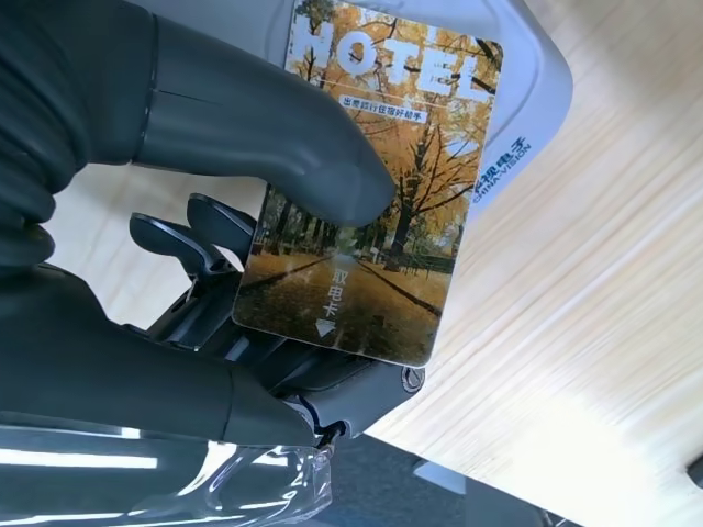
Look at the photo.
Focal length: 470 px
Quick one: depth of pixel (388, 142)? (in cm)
12.1 cm

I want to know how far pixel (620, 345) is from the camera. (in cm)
24.9 cm

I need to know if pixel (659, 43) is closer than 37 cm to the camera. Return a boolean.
true

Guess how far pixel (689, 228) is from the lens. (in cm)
21.5 cm

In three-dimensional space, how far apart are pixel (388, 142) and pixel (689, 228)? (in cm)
17.8 cm

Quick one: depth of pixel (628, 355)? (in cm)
25.4 cm

